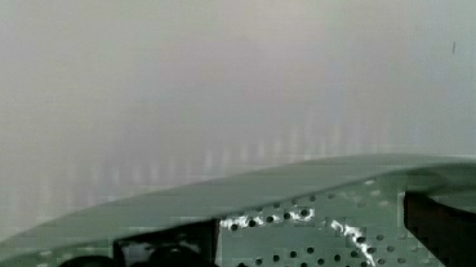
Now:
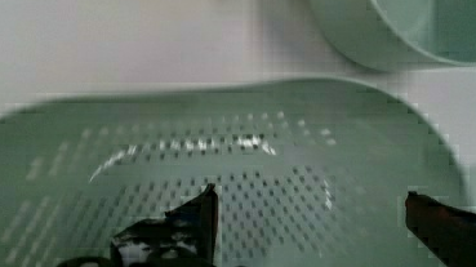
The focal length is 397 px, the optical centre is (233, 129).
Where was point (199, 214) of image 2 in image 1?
on the gripper
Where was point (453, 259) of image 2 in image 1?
on the gripper
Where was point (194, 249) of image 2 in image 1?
on the gripper
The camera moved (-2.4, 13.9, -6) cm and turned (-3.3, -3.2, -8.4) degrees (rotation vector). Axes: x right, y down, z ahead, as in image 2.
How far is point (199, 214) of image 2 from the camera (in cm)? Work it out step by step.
In image 1: it moves with the camera, so can't triangulate
Estimated depth ≈ 12.9 cm
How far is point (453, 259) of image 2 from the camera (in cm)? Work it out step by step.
In image 1: it moves with the camera, so can't triangulate
Estimated depth ≈ 13.7 cm
